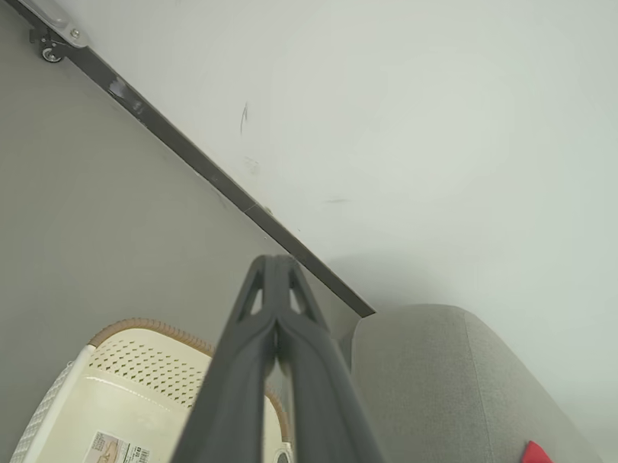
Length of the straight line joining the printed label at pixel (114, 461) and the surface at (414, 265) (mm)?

756

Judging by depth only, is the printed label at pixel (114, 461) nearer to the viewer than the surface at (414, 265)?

yes

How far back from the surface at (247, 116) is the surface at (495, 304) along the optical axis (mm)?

235

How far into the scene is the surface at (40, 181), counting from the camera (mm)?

557

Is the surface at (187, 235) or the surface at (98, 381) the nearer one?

surface at (98, 381)

